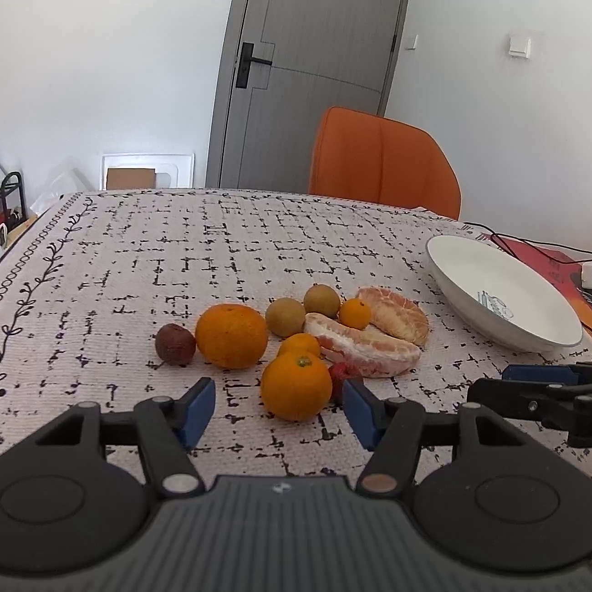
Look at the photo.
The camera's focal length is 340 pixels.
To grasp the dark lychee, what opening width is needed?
About 1.0 in.
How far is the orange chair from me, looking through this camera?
About 31.6 in.
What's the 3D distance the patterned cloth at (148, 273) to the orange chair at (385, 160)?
About 29.5 in.
